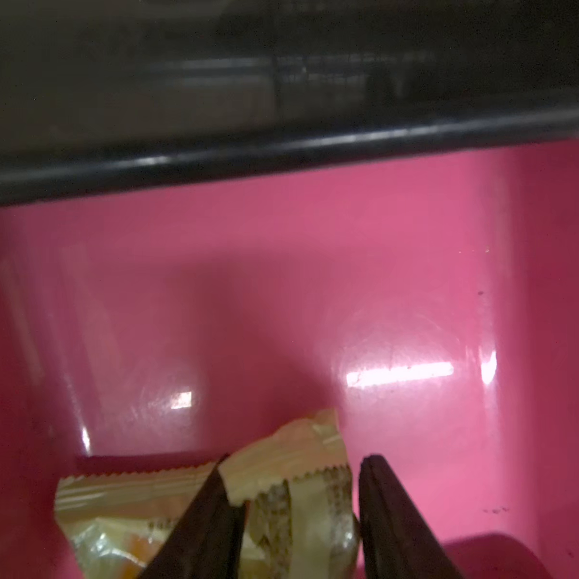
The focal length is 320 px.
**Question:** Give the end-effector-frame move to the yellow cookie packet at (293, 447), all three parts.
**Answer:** Left by 3 mm, then up by 13 mm, then back by 3 mm

